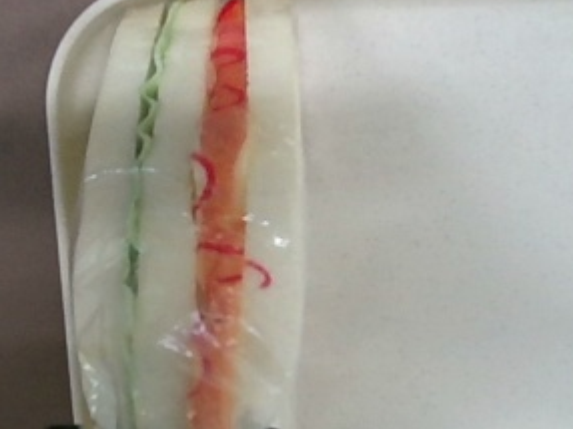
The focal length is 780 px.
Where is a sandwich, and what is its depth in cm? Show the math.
Location: (189, 247)
Endpoints: (71, 332), (301, 332)
Size in pixels = 301 − 71 = 230 px
Real size ≈ 4.8 cm
Depth = focal length × real size ÷ size in pixels = 780 × 4.8 ÷ 230 = 16.3 cm
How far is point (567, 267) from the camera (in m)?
0.222
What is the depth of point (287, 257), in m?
0.165
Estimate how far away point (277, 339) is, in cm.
15.8
